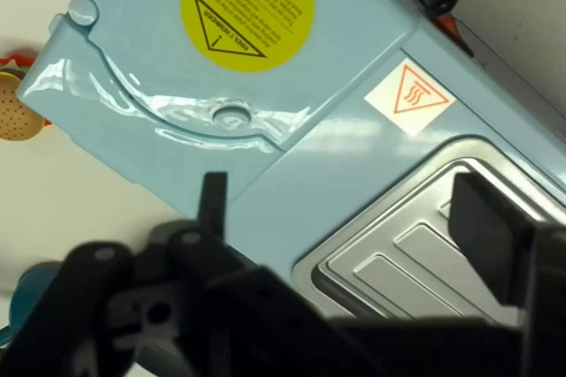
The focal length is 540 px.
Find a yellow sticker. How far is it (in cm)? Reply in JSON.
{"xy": [249, 5], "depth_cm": 26.2}
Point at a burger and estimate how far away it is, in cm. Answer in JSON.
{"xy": [12, 122], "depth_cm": 50.4}
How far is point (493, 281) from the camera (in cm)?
13.8
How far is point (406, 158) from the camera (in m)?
0.298
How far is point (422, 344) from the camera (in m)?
0.091
